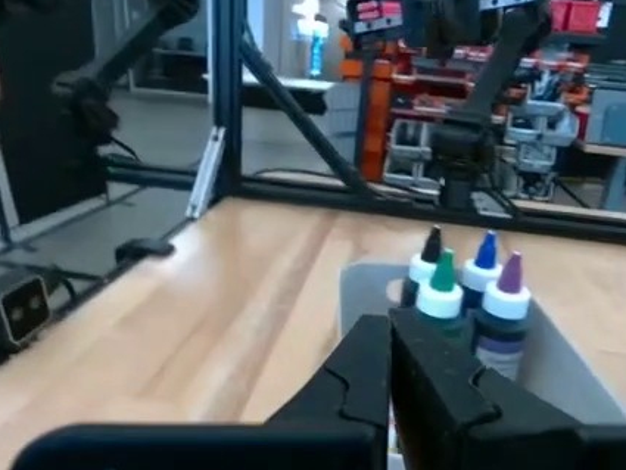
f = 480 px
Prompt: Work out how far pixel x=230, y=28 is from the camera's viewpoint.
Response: ~67.9 centimetres

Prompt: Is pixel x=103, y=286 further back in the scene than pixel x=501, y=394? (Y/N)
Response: Y

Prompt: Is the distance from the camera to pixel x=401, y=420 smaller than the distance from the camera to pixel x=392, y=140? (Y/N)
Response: Y

